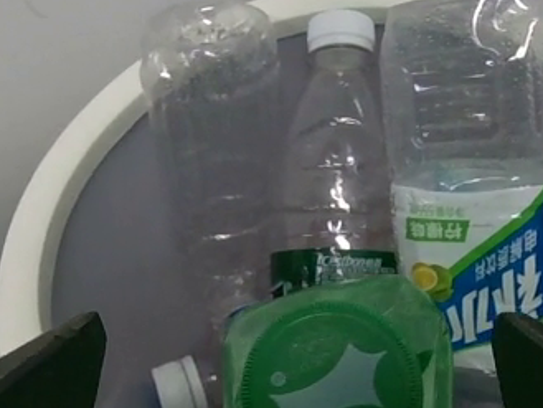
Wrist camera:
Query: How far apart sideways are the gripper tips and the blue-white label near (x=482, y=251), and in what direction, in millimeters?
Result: 69mm to the right
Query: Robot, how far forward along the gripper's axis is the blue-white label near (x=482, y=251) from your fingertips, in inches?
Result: 2.9in
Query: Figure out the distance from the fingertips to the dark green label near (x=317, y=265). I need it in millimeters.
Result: 127mm
